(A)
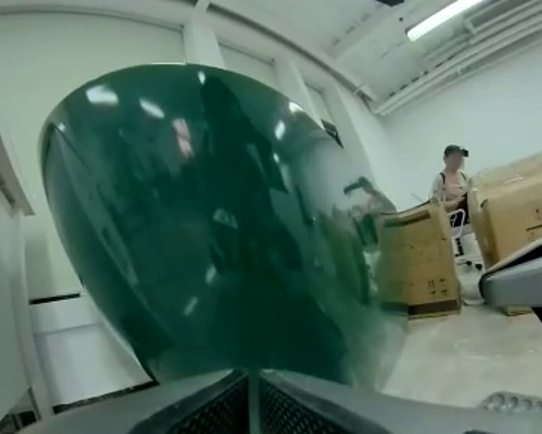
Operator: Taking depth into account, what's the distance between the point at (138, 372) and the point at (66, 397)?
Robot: 26.2 cm.
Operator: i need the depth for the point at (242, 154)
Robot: 22.6 cm.
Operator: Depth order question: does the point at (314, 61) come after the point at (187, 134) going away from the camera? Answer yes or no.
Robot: Yes.
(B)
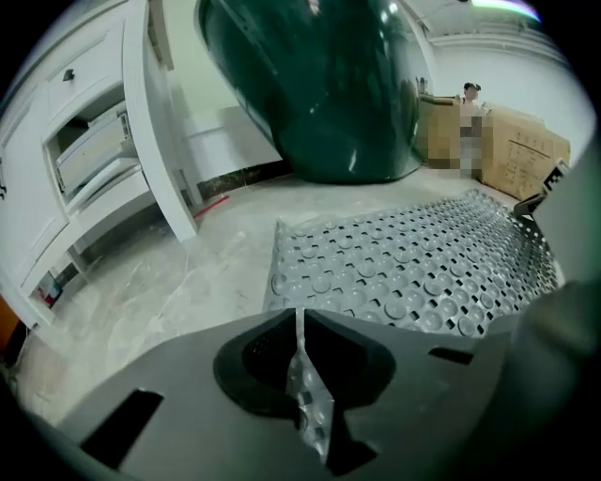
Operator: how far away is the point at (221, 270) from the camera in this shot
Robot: 20.6 cm.
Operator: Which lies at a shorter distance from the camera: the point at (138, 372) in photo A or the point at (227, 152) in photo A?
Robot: The point at (227, 152) in photo A.
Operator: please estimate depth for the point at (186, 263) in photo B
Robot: 23.4 cm.
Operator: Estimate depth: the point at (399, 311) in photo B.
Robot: 11.1 cm.
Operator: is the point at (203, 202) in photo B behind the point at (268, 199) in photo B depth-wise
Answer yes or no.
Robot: Yes.
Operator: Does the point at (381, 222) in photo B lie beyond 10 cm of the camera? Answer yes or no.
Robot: Yes.
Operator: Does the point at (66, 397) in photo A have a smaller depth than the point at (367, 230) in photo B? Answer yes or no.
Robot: No.
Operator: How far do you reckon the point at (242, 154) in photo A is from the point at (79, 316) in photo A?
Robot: 77.0 cm.
